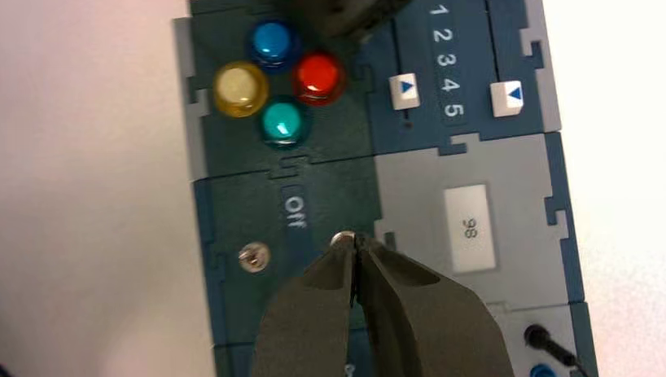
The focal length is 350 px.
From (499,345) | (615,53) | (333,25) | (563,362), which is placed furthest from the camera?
(615,53)

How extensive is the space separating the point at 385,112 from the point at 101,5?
27.4 centimetres

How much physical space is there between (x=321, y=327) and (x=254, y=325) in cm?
14.7

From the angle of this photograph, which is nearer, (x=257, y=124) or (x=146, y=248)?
(x=257, y=124)

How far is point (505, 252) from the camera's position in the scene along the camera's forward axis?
199mm

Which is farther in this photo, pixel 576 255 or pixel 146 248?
pixel 146 248

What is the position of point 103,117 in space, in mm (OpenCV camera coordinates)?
(-196, -61, 294)

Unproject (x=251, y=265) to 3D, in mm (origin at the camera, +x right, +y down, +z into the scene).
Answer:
(-47, 44, 202)

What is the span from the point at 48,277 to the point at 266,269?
0.227 m

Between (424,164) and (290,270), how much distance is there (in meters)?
0.099

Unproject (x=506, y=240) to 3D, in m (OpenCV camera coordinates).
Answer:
(0.100, 0.030, 0.199)

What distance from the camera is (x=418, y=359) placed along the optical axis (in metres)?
0.070

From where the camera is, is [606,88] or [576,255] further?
[606,88]

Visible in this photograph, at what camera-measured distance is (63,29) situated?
0.972ft

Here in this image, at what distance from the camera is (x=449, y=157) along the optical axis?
7.89 inches

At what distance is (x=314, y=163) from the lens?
203mm

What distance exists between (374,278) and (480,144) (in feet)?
0.429

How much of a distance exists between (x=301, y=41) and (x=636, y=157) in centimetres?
28.5

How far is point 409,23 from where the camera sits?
201mm

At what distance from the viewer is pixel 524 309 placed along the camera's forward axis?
0.649ft

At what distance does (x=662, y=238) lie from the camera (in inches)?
10.98

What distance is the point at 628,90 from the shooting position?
28.1 cm

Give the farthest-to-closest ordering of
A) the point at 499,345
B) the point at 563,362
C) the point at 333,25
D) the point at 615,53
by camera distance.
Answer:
the point at 615,53 > the point at 563,362 > the point at 333,25 > the point at 499,345
